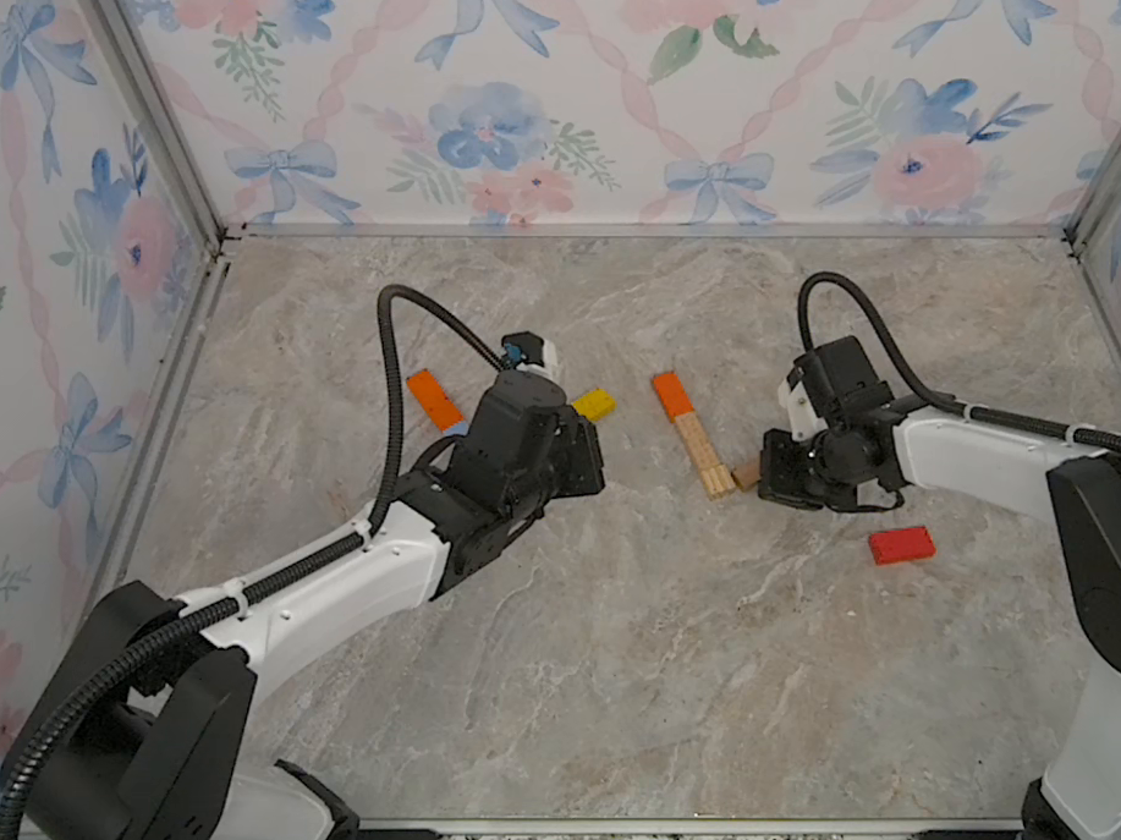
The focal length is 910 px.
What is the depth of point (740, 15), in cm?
103.7
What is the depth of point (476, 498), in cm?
66.5
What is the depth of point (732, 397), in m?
1.07
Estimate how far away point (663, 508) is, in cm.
97.9
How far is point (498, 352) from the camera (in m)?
0.77
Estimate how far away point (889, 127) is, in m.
1.15
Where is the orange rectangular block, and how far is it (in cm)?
(676, 400), 105.9 cm
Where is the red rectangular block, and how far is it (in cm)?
(904, 544), 94.9 cm
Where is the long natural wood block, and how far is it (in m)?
(708, 461), 1.003 m
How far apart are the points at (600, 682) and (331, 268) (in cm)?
63.5
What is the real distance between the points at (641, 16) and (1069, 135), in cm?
57.5
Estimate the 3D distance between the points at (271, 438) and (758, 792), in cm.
62.8
